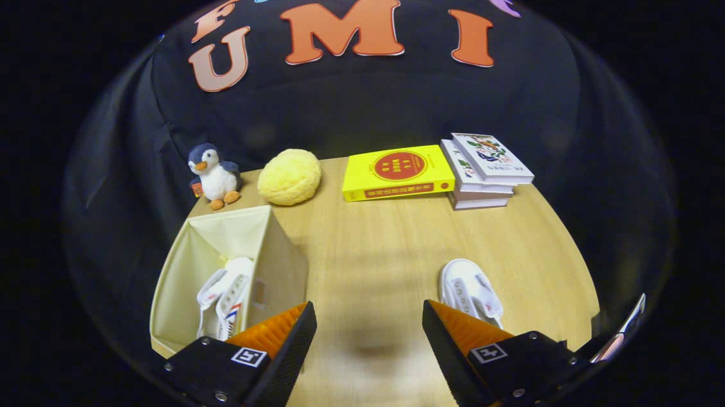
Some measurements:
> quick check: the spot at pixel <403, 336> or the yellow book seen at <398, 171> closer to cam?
the spot at pixel <403, 336>
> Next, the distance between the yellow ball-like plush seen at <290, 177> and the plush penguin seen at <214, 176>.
27.1 cm
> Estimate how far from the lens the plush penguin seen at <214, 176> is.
49.7 cm
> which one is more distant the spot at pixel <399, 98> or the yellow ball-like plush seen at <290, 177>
the spot at pixel <399, 98>
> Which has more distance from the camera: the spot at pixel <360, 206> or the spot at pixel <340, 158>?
the spot at pixel <340, 158>
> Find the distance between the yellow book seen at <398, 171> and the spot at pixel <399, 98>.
30.6 cm
